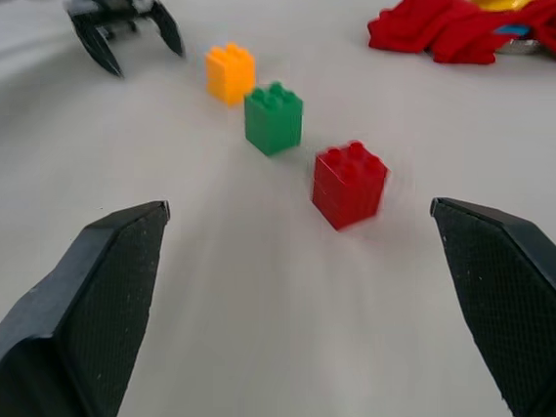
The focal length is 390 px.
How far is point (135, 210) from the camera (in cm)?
8.7
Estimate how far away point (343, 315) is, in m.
0.182
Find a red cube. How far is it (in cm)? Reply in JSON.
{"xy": [349, 184], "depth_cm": 20.3}
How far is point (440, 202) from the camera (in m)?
0.101
